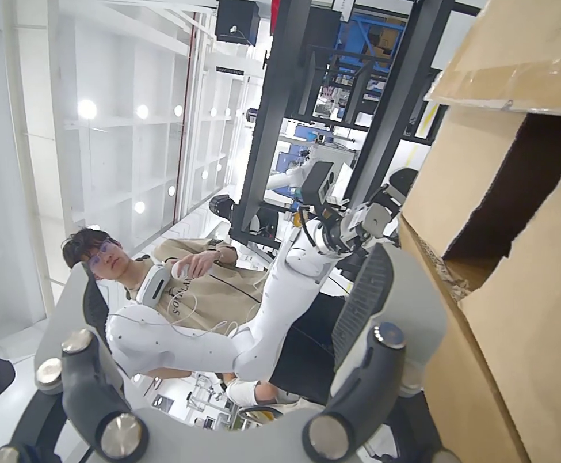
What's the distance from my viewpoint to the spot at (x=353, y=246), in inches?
Maybe 18.4in.
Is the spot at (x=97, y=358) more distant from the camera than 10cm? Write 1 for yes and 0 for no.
0
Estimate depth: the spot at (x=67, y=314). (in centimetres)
Around 8.0cm.
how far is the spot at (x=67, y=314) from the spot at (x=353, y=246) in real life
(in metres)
It's about 0.428m.
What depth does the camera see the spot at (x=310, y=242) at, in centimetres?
Its depth is about 52.7cm.
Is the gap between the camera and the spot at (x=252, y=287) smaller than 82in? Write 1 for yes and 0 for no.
1
